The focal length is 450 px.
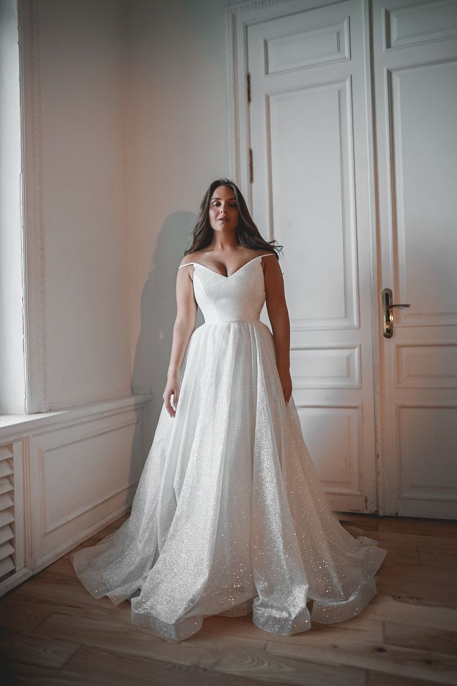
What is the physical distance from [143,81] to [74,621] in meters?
2.89

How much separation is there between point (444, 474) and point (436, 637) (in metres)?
1.13

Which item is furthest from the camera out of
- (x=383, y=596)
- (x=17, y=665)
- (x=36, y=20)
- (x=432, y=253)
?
(x=432, y=253)

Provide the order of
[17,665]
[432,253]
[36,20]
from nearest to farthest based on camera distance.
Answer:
[17,665]
[36,20]
[432,253]

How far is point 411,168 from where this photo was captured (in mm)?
2447

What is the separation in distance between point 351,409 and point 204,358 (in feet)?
3.54

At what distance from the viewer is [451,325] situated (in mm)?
2391

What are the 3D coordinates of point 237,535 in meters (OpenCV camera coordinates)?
(0.03, 0.68, 1.60)

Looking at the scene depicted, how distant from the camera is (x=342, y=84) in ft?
8.32

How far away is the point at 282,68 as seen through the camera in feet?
8.62

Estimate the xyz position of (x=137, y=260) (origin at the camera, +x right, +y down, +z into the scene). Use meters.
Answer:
(-0.57, -0.52, 2.82)

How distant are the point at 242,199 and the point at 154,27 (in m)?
1.63

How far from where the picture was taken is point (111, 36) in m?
2.69

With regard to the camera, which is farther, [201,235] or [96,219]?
[96,219]

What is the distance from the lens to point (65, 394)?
2.17 meters

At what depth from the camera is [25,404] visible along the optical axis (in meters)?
1.95

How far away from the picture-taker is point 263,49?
2.65 meters

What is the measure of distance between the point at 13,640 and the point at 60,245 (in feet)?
5.22

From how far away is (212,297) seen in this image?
188 centimetres

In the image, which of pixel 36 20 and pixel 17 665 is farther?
pixel 36 20

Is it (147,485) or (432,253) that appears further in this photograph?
(432,253)

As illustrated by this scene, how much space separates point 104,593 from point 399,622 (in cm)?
105

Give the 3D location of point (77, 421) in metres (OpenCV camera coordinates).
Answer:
(-0.71, 0.37, 2.14)
